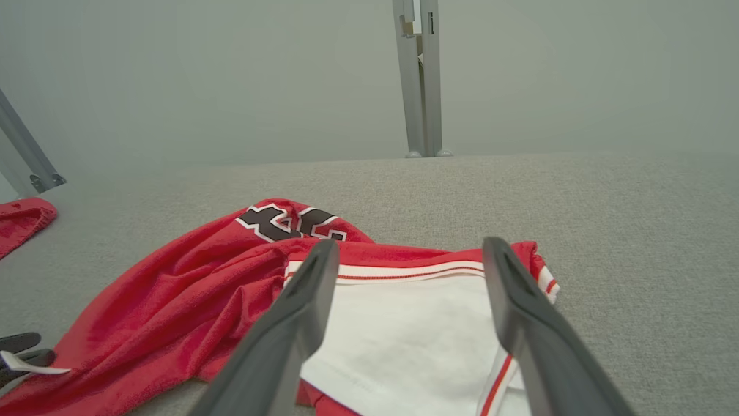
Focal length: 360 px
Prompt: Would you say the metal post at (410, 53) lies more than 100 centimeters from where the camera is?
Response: no

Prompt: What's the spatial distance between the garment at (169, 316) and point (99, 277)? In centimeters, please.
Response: 17.1

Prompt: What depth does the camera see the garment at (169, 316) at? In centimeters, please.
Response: 23.6

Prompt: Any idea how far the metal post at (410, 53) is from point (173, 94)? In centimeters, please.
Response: 52.3

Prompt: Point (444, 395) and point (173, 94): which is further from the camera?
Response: point (173, 94)

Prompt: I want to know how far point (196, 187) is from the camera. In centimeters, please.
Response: 48.7

